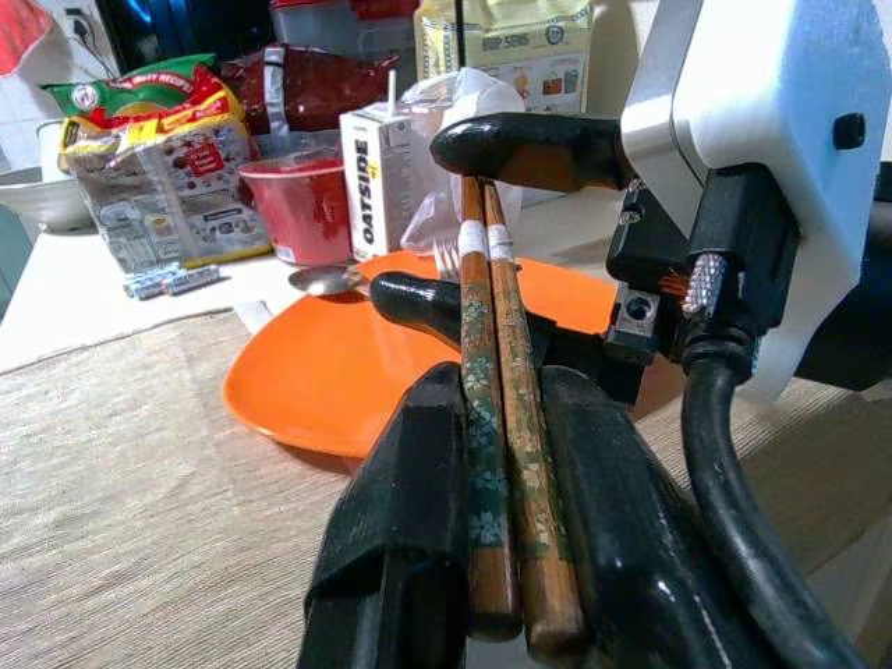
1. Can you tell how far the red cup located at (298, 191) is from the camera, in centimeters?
roughly 45.4 centimeters
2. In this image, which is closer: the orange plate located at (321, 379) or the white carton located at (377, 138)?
the orange plate
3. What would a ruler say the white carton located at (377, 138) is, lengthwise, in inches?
roughly 4.4 inches
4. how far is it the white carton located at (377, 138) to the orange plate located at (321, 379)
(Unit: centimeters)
roughly 19.3 centimeters
